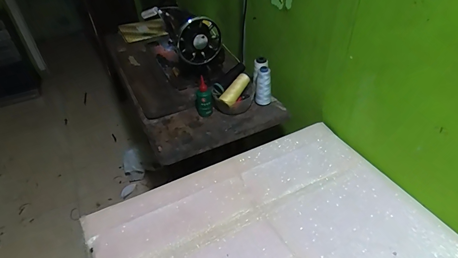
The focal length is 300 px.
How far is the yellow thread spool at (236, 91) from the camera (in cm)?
86.3
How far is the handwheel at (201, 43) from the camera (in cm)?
86.1
